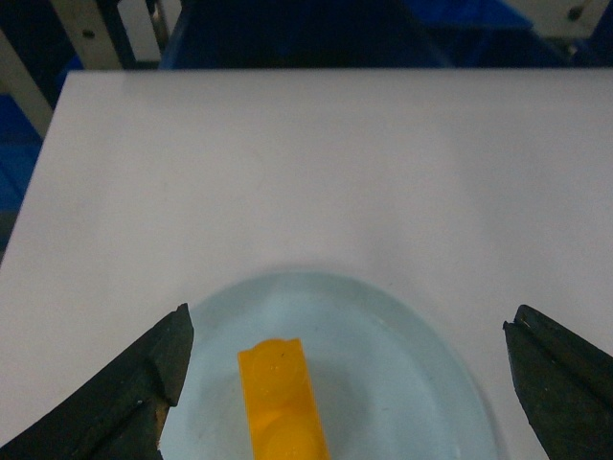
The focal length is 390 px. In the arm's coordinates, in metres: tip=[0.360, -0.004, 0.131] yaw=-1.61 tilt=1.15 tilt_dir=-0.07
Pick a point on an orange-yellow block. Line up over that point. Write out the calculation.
Orange-yellow block: at (283, 397)
Going straight down, the gripper lands at: (323, 420)
Error right in the picture: about -0.019 m
Error up in the picture: about -0.001 m
Picture right, in the arm's axes = (cos(yaw), sin(yaw)) = (cos(-1.61), sin(-1.61)) = (-0.039, -0.999)
Picture up, in the arm's axes = (-sin(yaw), cos(yaw)) = (0.999, -0.039)
Move = error right * picture right + error up * picture up = -0.019 * (-0.039, -0.999) + (-0.001) * (0.999, -0.039) = (0.000, 0.019) m
New position = tip + move = (0.360, -0.004) + (0.000, 0.019) = (0.360, 0.015) m
Distance to move = sqrt(0.000^2 + 0.019^2) = 0.019 m
Lined up before the move (within 0.02 m)? 0.019 < 0.02, so yes
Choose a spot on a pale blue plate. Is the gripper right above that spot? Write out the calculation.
Pale blue plate: at (402, 335)
Going straight down, the gripper lands at: (323, 420)
Error right in the picture: about 0.046 m
Error up in the picture: about 0.043 m
Picture right, in the arm's axes = (cos(yaw), sin(yaw)) = (cos(-1.61), sin(-1.61)) = (-0.039, -0.999)
Picture up, in the arm's axes = (-sin(yaw), cos(yaw)) = (0.999, -0.039)
Move = error right * picture right + error up * picture up = 0.046 * (-0.039, -0.999) + 0.043 * (0.999, -0.039) = (0.041, -0.048) m
New position = tip + move = (0.360, -0.004) + (0.041, -0.048) = (0.401, -0.052) m
Distance to move = sqrt(0.041^2 + (-0.048)^2) = 0.063 m
Lined up (within 0.02 m)? 0.063 >= 0.02, so no
